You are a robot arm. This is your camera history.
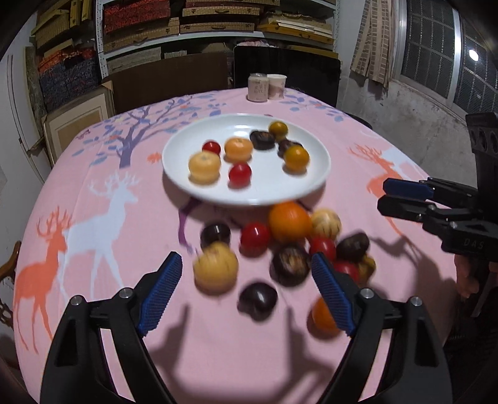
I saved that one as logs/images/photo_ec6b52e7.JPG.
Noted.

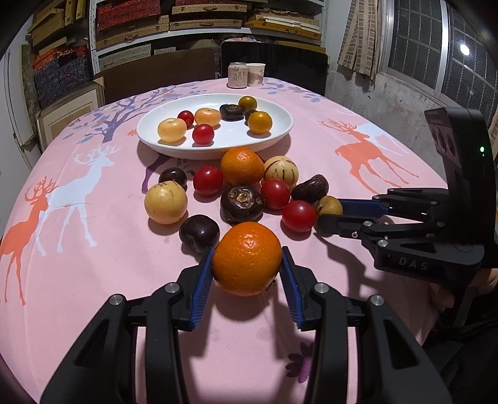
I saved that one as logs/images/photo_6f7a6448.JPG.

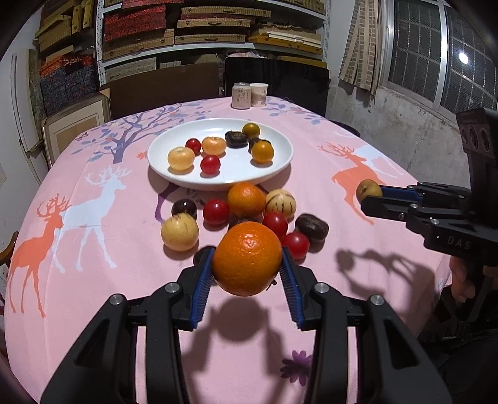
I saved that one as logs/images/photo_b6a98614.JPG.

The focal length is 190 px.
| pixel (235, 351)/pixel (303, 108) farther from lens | Pixel (303, 108) |
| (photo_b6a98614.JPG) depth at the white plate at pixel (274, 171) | 26 cm |
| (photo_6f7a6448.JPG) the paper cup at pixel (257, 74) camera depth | 55 cm |
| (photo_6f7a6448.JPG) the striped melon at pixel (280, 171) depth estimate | 20 cm |
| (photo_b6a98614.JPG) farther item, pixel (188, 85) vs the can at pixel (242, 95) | Pixel (188, 85) |
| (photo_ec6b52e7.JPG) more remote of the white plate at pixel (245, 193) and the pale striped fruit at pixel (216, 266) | The white plate |
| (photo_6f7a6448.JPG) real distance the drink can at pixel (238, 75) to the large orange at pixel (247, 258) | 61 cm |
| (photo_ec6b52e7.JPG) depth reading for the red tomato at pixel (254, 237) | 18 cm |
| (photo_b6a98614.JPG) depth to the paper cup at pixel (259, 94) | 59 cm |
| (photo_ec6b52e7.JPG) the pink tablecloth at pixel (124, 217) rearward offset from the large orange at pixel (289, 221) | 4 cm |
